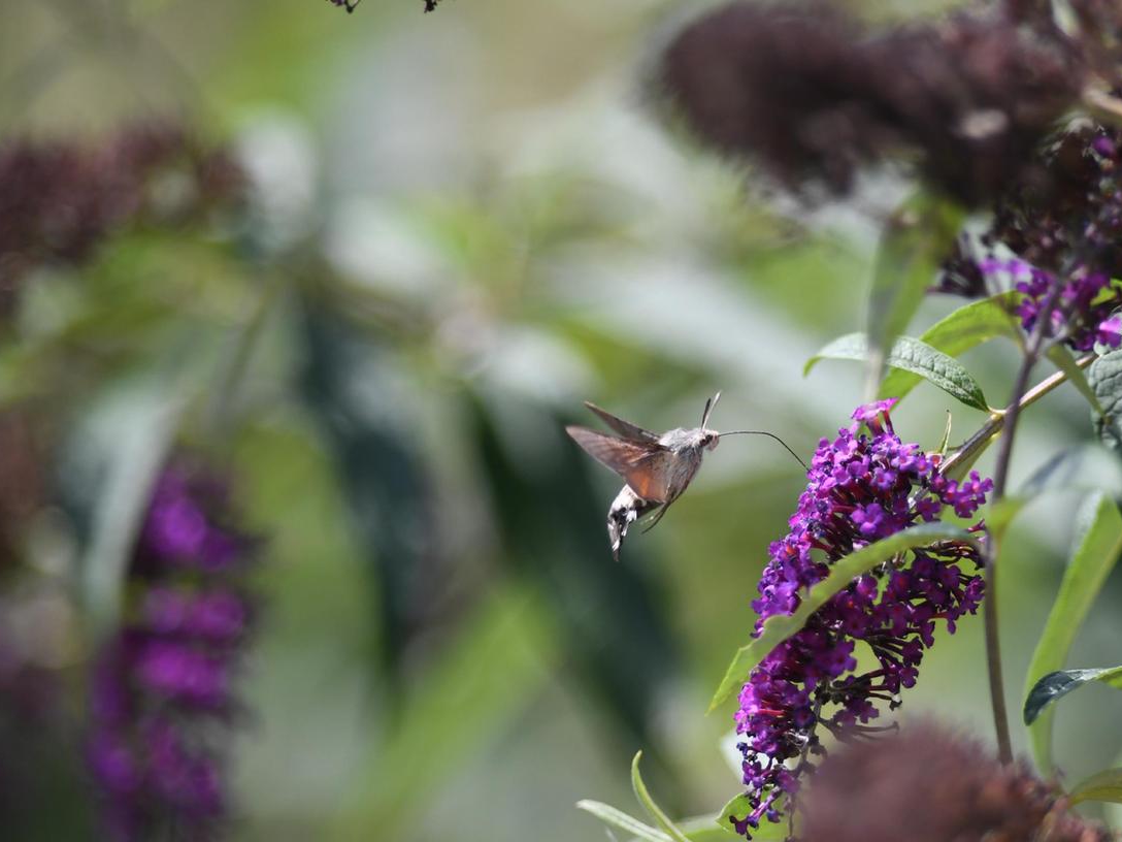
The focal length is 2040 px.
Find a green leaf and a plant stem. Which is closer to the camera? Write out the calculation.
Green leaf: at (1074, 601), depth ≈ 46.3 cm
Plant stem: at (993, 546), depth ≈ 38.2 cm
Compare the depths: 38.2 < 46.3
Answer: plant stem
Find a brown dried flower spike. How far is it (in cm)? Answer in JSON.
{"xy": [931, 795], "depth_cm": 35.6}
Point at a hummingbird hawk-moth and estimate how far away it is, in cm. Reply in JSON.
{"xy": [648, 464], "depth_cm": 52.2}
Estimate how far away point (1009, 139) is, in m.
0.359
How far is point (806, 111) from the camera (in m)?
0.364
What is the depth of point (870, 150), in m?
0.359
